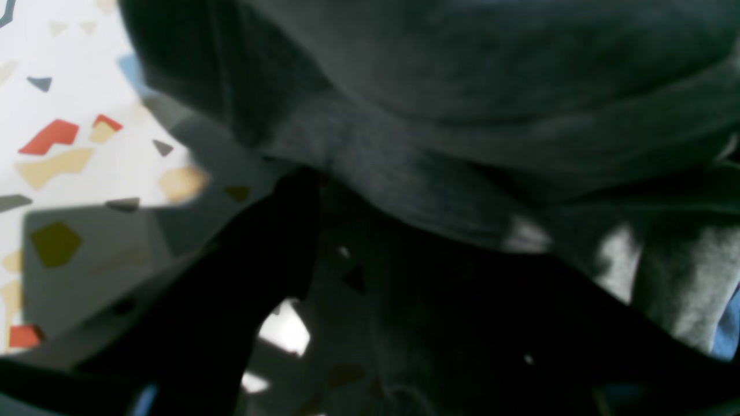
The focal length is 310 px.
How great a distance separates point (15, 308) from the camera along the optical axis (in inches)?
2.92

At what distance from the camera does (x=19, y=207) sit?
3.09 inches

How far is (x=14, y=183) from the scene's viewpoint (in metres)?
0.079

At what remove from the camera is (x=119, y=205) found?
86mm
